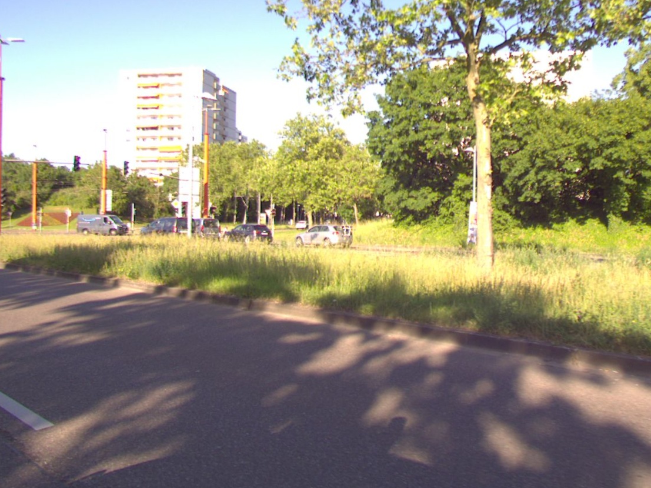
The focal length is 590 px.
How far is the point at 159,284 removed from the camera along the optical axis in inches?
457

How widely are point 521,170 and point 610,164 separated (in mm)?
5175

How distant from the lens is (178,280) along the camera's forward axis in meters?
11.4

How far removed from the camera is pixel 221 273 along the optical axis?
11.8 m

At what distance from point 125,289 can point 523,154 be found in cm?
2889

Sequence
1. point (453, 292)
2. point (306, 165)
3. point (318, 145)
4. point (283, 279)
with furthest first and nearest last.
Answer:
point (318, 145)
point (306, 165)
point (283, 279)
point (453, 292)

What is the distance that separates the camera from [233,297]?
382 inches

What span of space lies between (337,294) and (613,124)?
2490 cm

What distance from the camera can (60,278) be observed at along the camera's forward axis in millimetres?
14772

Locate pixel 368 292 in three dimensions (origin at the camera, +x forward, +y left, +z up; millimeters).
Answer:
(8819, -661, -700)

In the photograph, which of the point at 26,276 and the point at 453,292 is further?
the point at 26,276

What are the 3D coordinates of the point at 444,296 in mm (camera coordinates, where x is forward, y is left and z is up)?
(8574, -1779, -758)

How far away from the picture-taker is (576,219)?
1411 inches

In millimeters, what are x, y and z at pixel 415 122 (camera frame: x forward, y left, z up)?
(37497, -5928, 7701)

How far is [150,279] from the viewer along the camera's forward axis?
12.0m

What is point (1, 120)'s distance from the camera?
3919cm

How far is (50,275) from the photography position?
1527cm

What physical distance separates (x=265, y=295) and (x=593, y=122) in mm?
26280

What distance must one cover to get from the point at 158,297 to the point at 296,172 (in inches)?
2640

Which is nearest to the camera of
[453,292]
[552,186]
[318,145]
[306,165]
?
[453,292]

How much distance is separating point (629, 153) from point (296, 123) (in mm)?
55177

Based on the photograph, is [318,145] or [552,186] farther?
[318,145]

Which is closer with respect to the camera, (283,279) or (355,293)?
(355,293)
